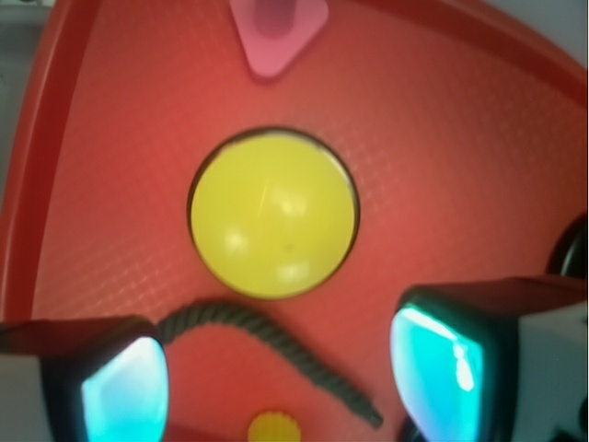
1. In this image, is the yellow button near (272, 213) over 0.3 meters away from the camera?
No.
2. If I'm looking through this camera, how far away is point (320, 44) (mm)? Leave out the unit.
149
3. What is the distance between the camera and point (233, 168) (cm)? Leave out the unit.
12.6
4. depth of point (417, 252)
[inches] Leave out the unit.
6.4
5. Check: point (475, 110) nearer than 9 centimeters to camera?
No.
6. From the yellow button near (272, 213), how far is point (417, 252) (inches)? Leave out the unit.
3.4
